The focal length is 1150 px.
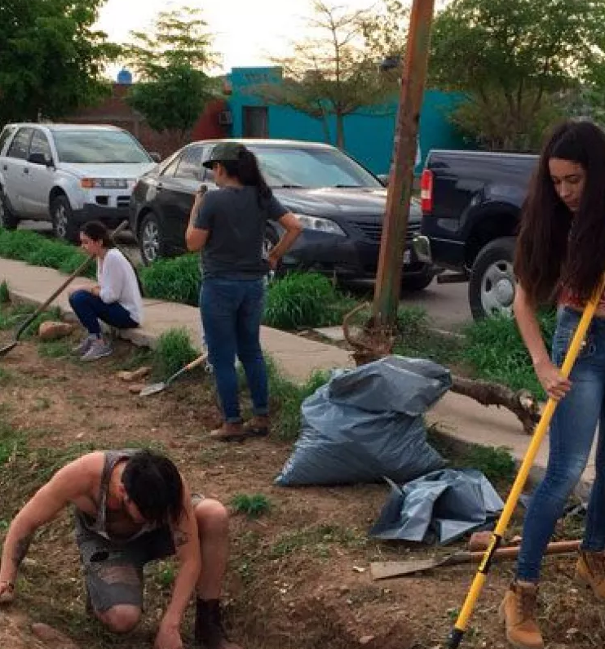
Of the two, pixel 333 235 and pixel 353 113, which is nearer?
pixel 333 235

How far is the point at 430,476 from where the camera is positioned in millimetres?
5525

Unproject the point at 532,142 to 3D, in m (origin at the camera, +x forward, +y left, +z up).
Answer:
(34.32, -6.80, 5.38)

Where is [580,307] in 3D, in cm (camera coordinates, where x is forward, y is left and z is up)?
(387, -93, 6)

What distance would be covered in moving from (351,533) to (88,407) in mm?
2946

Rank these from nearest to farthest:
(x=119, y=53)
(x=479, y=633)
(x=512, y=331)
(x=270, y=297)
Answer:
1. (x=479, y=633)
2. (x=512, y=331)
3. (x=270, y=297)
4. (x=119, y=53)

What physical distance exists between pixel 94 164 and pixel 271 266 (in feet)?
32.6

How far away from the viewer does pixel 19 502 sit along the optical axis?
20.6 ft

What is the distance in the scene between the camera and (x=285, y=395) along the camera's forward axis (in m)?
7.01

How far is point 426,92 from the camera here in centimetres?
3872

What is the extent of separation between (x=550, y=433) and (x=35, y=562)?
275cm

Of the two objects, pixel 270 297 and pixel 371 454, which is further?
pixel 270 297

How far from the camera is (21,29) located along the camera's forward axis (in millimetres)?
26822

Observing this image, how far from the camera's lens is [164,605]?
5074 mm

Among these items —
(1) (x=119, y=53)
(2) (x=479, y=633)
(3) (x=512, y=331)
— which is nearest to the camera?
(2) (x=479, y=633)

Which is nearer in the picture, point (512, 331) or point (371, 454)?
point (371, 454)

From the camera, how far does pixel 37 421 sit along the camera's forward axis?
7308 mm

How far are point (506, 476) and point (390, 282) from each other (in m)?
1.90

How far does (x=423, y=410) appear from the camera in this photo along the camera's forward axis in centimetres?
569

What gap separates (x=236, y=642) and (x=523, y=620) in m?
1.36

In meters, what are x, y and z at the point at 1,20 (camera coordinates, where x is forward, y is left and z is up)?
(26.60, 6.95, 7.01)

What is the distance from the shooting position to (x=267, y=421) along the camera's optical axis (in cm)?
676

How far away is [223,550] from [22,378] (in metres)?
4.09
